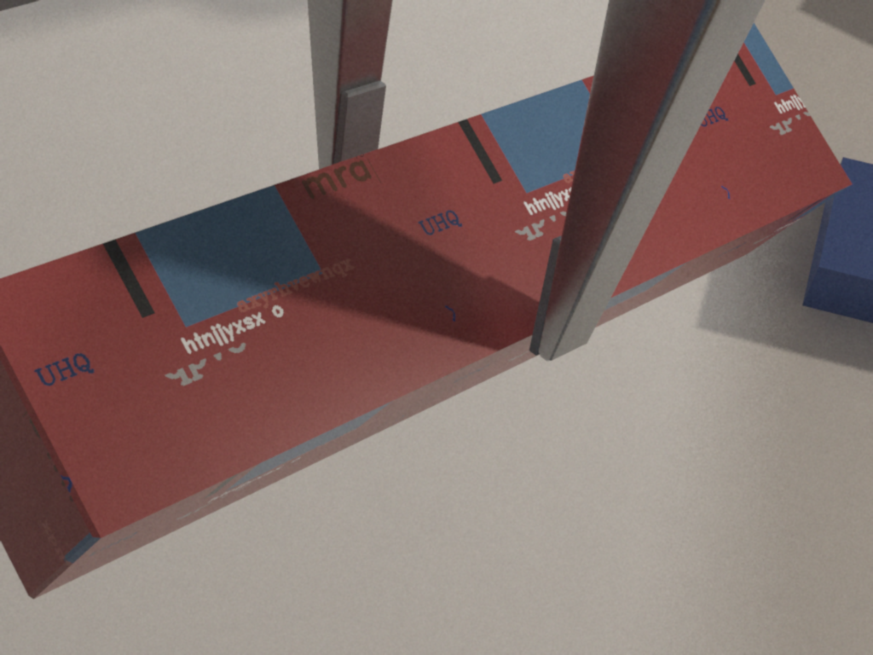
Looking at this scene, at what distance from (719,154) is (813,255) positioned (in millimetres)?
264

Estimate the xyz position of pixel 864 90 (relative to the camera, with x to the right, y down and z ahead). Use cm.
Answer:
(17.0, -9.4, 62.5)

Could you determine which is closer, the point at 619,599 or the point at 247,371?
the point at 247,371

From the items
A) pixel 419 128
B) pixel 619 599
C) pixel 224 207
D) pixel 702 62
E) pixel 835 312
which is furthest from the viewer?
pixel 419 128

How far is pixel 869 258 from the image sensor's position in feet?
1.829

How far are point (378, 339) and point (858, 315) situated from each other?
342 millimetres

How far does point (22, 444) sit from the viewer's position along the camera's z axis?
249mm

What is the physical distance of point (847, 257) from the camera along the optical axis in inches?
21.96

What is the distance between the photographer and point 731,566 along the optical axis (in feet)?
1.776

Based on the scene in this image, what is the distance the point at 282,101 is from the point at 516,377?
0.151m

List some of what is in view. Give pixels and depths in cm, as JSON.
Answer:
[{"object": "box", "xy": [339, 309], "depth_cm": 27.8}]

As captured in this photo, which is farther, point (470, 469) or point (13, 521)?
point (470, 469)

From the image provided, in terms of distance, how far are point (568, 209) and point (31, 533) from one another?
0.106 meters

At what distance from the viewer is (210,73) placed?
0.634 meters

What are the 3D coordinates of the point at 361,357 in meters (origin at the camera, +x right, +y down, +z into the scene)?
(-0.013, 0.005, 0.276)

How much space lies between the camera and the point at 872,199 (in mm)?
568

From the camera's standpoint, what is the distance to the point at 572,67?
0.632m

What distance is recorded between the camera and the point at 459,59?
0.635 metres
